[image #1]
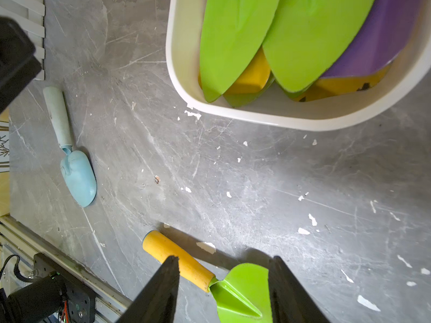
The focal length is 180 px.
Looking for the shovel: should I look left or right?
left

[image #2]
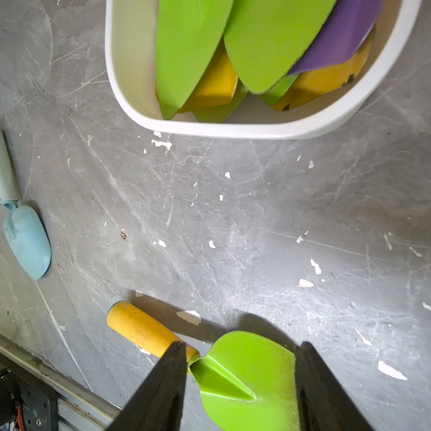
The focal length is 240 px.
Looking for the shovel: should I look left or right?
left

